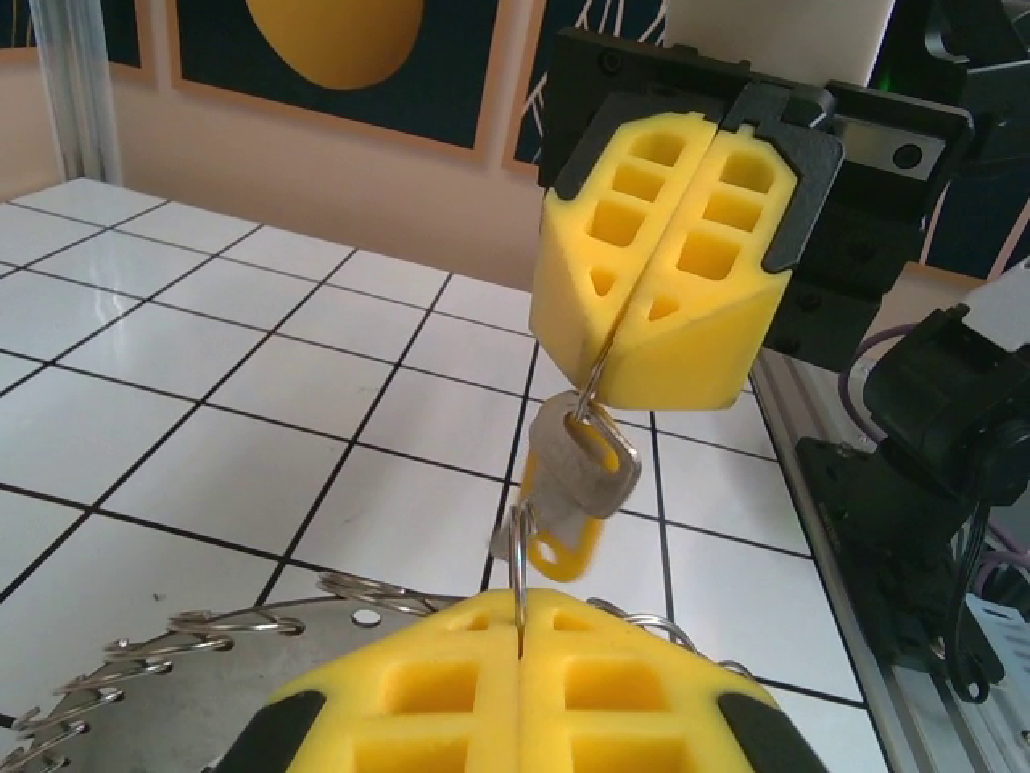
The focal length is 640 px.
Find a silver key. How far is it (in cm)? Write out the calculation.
Pixel: (576, 490)
Opposite edges: (529, 430), (612, 513)
Span in pixels = sqrt((612 - 529)**2 + (513 - 430)**2) = 117 px
True span ~ 2.4 cm
Distance from the camera = focal length * true span / span in pixels = 640 * 2.4 / 117 = 13.1 cm
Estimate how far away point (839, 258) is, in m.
0.164
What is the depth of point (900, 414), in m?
0.359
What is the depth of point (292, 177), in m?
0.679
